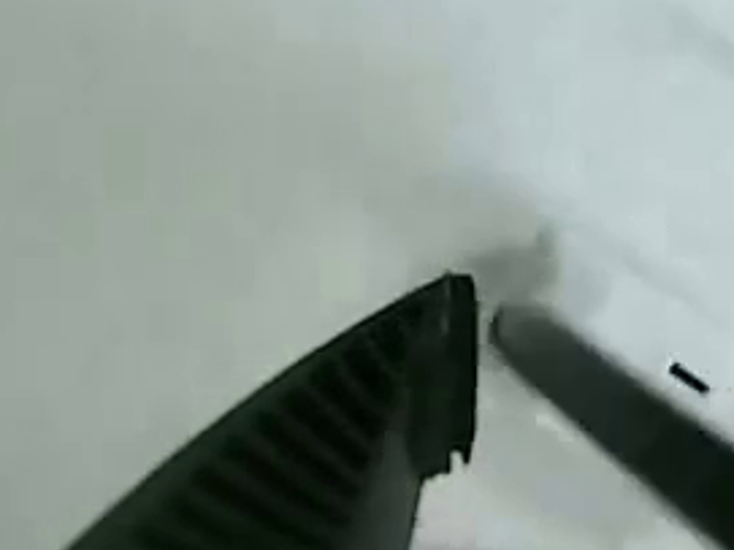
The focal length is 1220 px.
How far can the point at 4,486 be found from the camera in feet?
0.656

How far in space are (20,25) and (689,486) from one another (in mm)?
153

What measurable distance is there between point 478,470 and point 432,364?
0.093m

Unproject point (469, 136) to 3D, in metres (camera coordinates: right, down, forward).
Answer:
(0.018, -0.024, 0.212)

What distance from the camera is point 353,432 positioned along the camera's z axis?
0.103 m

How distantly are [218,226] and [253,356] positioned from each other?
22 mm

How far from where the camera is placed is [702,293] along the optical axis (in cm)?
20.8

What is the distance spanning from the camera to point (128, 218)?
0.207m

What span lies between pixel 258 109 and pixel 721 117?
0.270 feet

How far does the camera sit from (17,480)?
20.0 centimetres

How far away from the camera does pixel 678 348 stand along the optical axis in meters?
0.207

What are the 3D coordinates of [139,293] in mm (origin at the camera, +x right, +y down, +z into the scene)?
(-36, 3, 205)

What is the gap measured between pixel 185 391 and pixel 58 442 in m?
0.020

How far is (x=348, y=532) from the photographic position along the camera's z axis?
0.313 feet

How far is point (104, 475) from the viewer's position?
0.659 ft

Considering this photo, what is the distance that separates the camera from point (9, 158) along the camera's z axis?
0.684 feet

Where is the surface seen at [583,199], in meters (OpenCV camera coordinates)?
(0.038, -0.013, 0.211)
